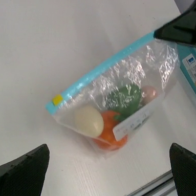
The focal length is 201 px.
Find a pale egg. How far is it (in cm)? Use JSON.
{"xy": [88, 120], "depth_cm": 32.7}
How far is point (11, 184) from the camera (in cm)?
9.3
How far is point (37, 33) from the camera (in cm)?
44.4
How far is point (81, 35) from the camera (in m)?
0.50
